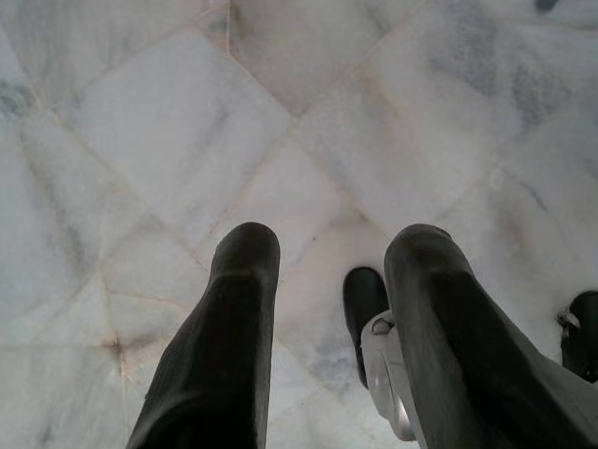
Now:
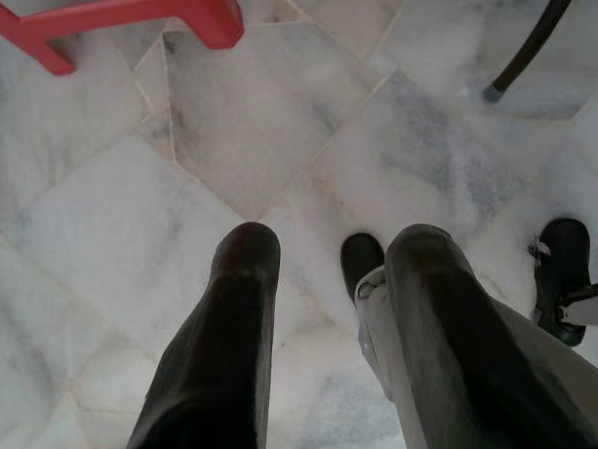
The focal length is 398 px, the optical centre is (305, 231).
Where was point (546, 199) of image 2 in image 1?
[593, 111]
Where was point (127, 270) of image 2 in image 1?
[170, 155]
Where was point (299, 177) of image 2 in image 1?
[347, 75]
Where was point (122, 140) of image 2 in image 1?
[180, 30]
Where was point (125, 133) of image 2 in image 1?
[184, 24]
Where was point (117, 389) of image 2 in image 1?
[145, 273]
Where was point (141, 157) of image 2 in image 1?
[197, 48]
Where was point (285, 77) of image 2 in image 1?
out of view
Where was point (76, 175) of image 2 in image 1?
[133, 61]
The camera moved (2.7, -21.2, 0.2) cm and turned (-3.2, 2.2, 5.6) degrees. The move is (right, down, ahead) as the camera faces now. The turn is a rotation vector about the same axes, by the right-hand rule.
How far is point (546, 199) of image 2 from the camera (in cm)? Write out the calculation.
In image 1: (593, 111)
Lens distortion: small
With the camera's turn undone = (593, 111) rotated by (3.2, -2.2, -5.6) degrees = (562, 63)
Parallax in y = 63 − 199 = -136 px
Pixels from centre = 63 − 231 = -168 px
Depth = (focal length × move down − pixels from centre × move ahead) / parallax = (398 × (-21.2) − (-168) × 0.2) / (-136) = (-8437.6 − (-33.6)) / (-136) = -8404 / (-136) = 61.8 cm
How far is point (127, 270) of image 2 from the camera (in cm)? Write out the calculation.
In image 1: (170, 155)
Lens distortion: small
With the camera's turn undone = (170, 155) rotated by (3.2, -2.2, -5.6) degrees = (143, 145)
Parallax in y = 145 − 270 = -125 px
Pixels from centre = 145 − 231 = -86 px
Depth = (focal length × move down − pixels from centre × move ahead) / parallax = (398 × (-21.2) − (-86) × 0.2) / (-125) = (-8437.6 − (-17.2)) / (-125) = -8420.4 / (-125) = 67.4 cm
